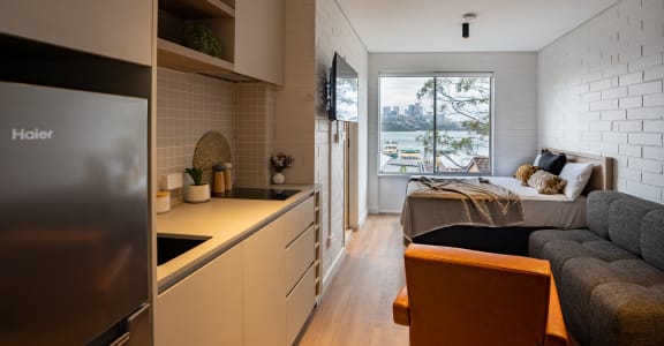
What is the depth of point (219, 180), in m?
2.82
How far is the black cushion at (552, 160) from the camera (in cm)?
528.7
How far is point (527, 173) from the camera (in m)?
5.55
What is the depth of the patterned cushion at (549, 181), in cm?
469.5
